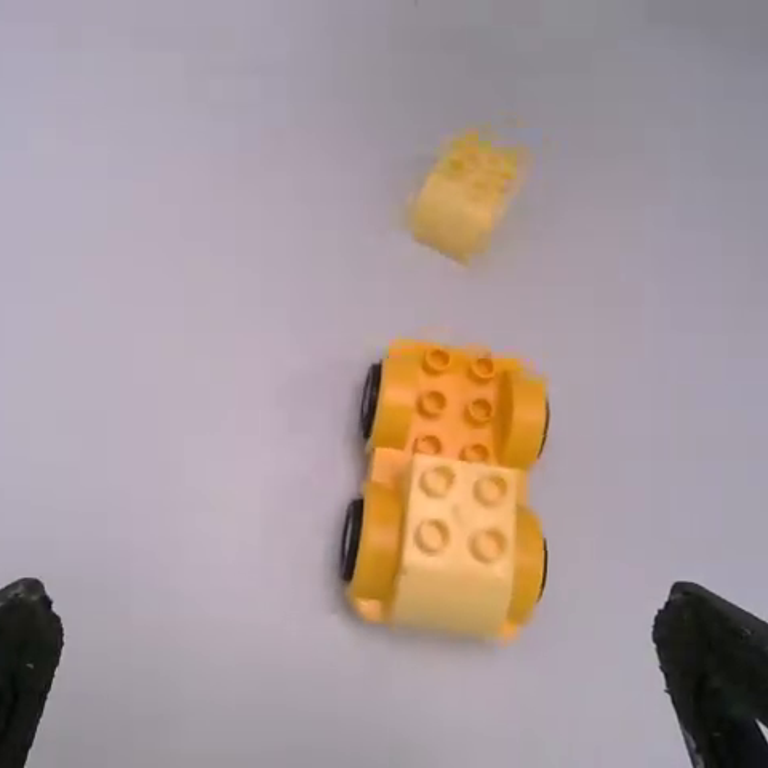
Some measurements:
<question>How far left/right, up/down and in/out from the fingertips is the small yellow block at <468, 192> (centimeters)? No need to be exact.</question>
<answer>right by 5, then up by 3, then forward by 19</answer>
